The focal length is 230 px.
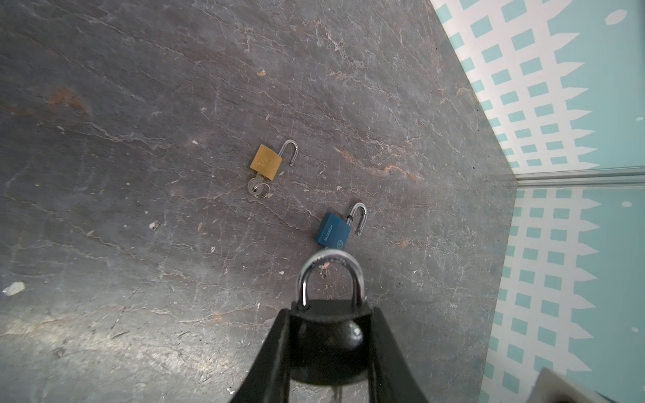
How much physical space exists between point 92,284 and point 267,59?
222 mm

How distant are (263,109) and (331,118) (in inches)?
3.28

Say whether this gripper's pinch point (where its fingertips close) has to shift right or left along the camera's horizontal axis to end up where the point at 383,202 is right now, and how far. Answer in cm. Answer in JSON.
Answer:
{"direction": "right", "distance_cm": 8.3}

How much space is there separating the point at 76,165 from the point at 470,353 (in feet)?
2.205

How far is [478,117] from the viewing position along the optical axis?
51.1 centimetres

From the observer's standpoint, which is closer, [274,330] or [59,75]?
[274,330]

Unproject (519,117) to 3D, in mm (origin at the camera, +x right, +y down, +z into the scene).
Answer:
(476, -178, 555)

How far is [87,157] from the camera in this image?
0.501 feet

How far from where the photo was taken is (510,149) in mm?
644

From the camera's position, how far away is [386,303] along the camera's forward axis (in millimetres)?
328

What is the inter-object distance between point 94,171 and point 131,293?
0.279ft

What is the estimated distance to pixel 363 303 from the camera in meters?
0.089

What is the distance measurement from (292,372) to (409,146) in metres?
0.340

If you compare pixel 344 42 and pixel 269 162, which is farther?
pixel 344 42

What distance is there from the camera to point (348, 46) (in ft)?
0.941

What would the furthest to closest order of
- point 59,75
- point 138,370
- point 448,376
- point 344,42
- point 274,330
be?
point 448,376 > point 344,42 > point 138,370 > point 59,75 > point 274,330

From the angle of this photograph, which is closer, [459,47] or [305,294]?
[305,294]

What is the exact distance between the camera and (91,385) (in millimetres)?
153

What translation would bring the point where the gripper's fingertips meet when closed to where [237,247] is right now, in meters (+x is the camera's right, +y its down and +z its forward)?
(-0.082, -0.005, 0.114)

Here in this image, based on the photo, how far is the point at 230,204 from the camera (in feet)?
0.672

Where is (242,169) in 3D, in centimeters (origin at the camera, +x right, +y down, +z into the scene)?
(-7.9, -2.2, 21.1)

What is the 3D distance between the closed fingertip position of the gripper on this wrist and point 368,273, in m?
0.226

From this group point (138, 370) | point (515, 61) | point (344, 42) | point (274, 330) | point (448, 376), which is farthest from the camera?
point (515, 61)

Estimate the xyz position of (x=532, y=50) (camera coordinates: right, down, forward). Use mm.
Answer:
(398, -259, 433)

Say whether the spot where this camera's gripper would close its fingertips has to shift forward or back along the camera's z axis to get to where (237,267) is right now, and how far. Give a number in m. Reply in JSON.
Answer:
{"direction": "forward", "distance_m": 0.114}

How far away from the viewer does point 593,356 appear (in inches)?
18.10

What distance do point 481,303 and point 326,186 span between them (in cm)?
50.2
